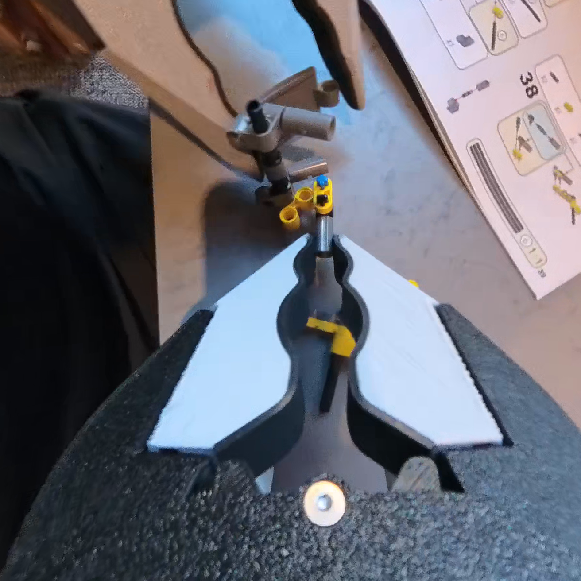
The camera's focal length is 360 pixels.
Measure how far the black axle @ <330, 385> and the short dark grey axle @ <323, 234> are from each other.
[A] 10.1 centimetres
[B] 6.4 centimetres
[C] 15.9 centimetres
[B]
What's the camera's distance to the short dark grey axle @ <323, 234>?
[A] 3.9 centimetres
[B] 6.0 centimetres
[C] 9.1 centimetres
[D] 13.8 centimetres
[D]
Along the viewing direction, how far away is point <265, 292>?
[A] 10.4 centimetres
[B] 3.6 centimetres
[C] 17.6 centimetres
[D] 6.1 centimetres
[A]
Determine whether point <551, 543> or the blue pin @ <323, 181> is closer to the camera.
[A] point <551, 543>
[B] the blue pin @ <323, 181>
[A]
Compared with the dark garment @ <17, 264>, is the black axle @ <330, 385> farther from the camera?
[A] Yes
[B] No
[B]
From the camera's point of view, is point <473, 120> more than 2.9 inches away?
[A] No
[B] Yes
[B]
